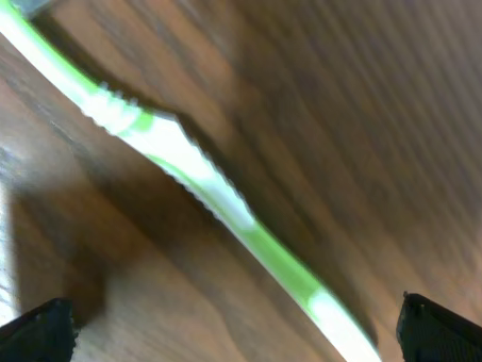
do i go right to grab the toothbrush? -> No.
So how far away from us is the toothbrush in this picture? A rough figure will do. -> 4 inches.
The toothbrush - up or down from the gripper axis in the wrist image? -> Up.
